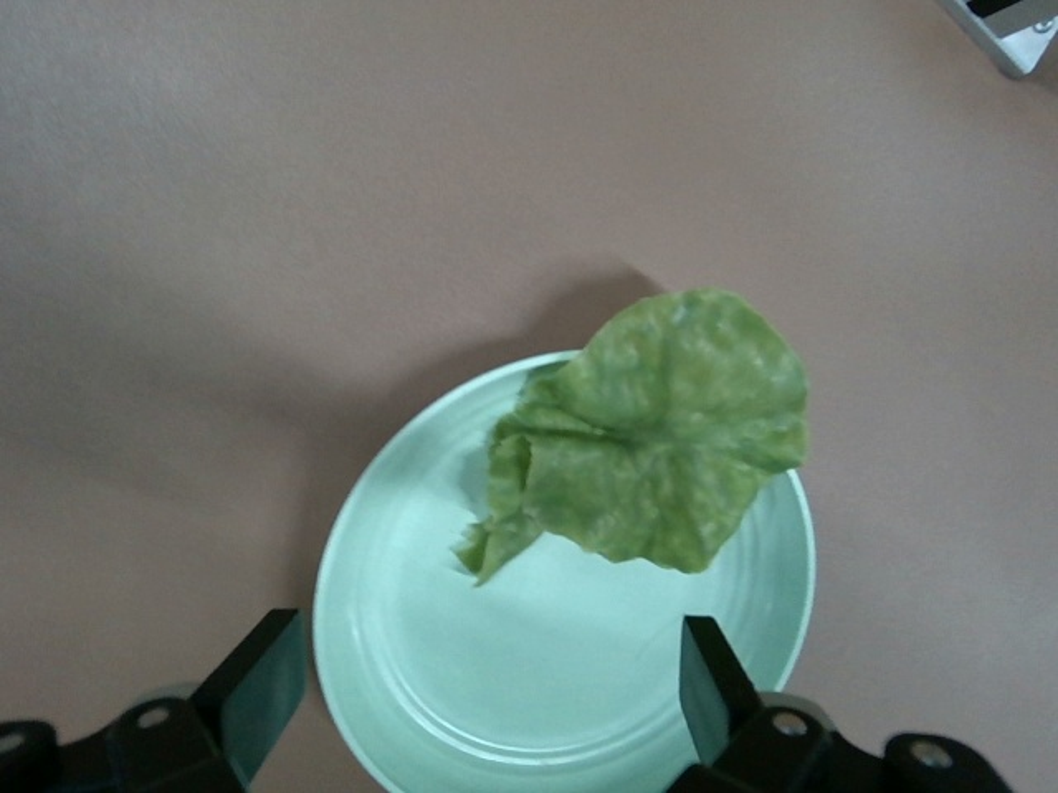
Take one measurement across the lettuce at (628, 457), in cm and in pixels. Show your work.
True span ≈ 10.0 cm
Edges: (535, 373), (723, 543)
Span in the image = √((723 − 535)² + (543 − 373)²) = 253 px
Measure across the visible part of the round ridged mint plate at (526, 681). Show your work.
True span ≈ 19.7 cm
Edges: (319, 573), (814, 573)
Span in the image = 814 − 319 = 495 px
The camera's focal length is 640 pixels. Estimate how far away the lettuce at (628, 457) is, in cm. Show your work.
Distance = focal length × true span / span in the image = 640 × 10.0 / 253 = 25.3 cm
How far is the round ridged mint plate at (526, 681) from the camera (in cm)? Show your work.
Distance = focal length × true span / span in the image = 640 × 19.7 / 495 = 25.5 cm
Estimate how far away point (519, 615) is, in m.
0.259
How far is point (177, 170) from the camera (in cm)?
21.2
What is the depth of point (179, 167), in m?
0.212
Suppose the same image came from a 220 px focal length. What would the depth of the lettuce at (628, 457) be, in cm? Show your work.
Distance = focal length × true span / span in the image = 220 × 10.0 / 253 = 8.7 cm
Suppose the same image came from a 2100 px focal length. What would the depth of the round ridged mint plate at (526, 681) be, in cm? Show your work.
Distance = focal length × true span / span in the image = 2100 × 19.7 / 495 = 83.6 cm
